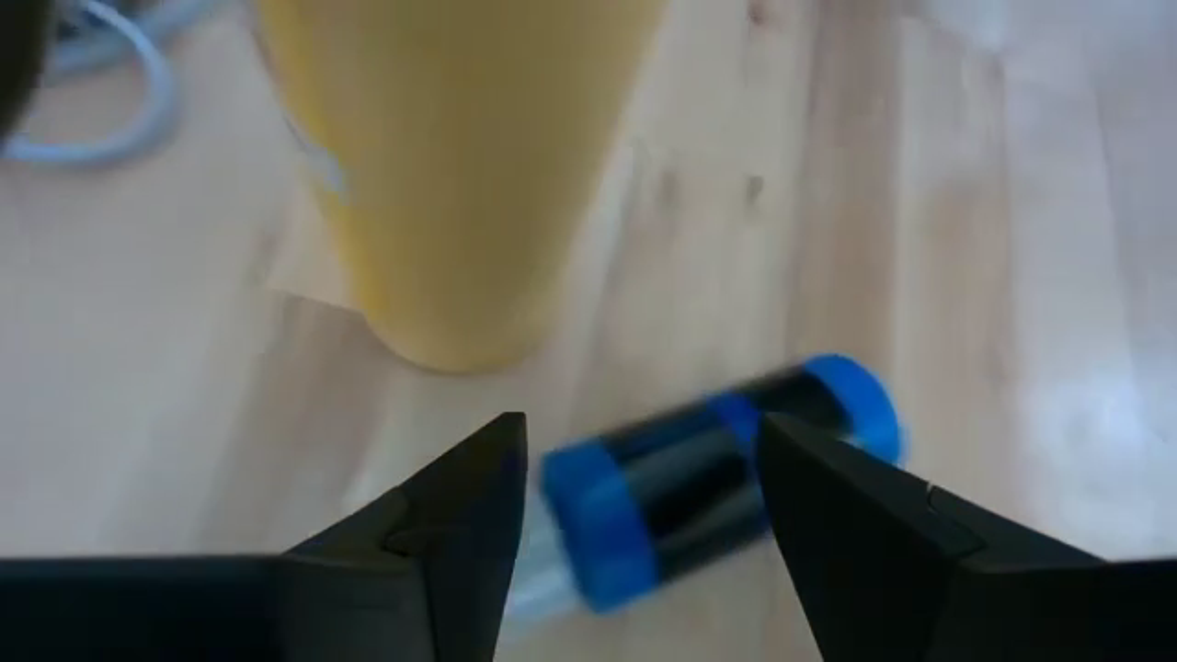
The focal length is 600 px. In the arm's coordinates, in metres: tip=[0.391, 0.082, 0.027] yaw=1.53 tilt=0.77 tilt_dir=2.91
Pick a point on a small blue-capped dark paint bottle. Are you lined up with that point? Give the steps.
Small blue-capped dark paint bottle: at (716, 473)
Where the gripper would land if lowered straight down: (636, 450)
Gap right in the picture ≈ 0.015 m
Gap up in the picture ≈ -0.004 m
Picture right, in the arm's axes = (cos(yaw), sin(yaw)) = (cos(1.53), sin(1.53)) = (0.041, 0.999)
Picture up, in the arm's axes = (-sin(yaw), cos(yaw)) = (-0.999, 0.041)
Move = gap right · picture right + gap up · picture up = 0.015 · (0.041, 0.999) + (-0.004) · (-0.999, 0.041) = (0.005, 0.015) m
Target = tip + move = (0.391, 0.082) + (0.005, 0.015) = (0.396, 0.097) m
Length of the move = √(0.005² + 0.015²) = 0.016 m
Lined up (within 0.02 m)? 0.016 < 0.02, so yes
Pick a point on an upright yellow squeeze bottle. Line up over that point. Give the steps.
Upright yellow squeeze bottle: at (460, 166)
Where the gripper would land if lowered straight down: (636, 450)
Gap right in the picture ≈ -0.035 m
Gap up in the picture ≈ 0.026 m
Picture right, in the arm's axes = (cos(yaw), sin(yaw)) = (cos(1.53), sin(1.53)) = (0.041, 0.999)
Picture up, in the arm's axes = (-sin(yaw), cos(yaw)) = (-0.999, 0.041)
Move = gap right · picture right + gap up · picture up = -0.035 · (0.041, 0.999) + 0.026 · (-0.999, 0.041) = (-0.027, -0.034) m
Target = tip + move = (0.391, 0.082) + (-0.027, -0.034) = (0.364, 0.048) m
Length of the move = √((-0.027)² + (-0.034)²) = 0.043 m
Lined up already (within 0.02 m)? 0.043 ≥ 0.02, so no
